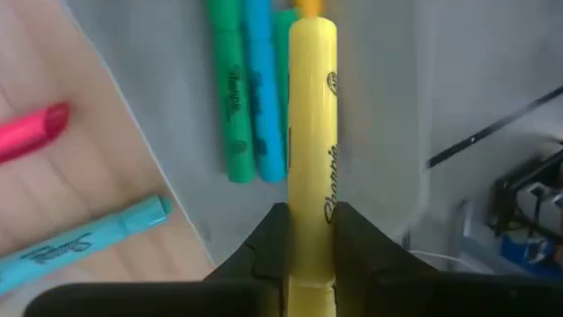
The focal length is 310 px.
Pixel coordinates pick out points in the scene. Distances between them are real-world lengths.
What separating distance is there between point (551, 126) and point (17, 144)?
3.14 metres

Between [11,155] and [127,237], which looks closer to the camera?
[11,155]

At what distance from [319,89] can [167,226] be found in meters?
0.15

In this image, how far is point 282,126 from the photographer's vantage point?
20.0 centimetres

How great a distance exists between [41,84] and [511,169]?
2865 mm

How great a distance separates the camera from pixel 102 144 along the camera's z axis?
0.17m

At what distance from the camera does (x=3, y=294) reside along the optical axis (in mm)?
171

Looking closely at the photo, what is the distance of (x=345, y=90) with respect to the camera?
0.21 metres

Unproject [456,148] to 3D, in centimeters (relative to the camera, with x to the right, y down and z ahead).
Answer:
(103.2, -5.6, 184.3)

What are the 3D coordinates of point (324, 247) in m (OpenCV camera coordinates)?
(0.013, 0.027, 0.094)

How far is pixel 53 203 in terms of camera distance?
0.549 ft

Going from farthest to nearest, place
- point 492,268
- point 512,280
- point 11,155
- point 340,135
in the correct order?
1. point 492,268
2. point 340,135
3. point 11,155
4. point 512,280

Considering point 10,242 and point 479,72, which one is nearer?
point 10,242

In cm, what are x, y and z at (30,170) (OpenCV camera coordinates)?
(-12.9, 0.6, 15.7)

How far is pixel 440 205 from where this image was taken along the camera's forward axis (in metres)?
2.05

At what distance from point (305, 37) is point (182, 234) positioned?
164 mm

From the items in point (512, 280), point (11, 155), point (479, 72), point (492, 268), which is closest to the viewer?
point (512, 280)

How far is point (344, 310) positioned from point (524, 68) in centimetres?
226.6

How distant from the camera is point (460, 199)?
2149 mm

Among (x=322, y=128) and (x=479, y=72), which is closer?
(x=322, y=128)

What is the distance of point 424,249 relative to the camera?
2.18 metres

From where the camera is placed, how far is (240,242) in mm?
233
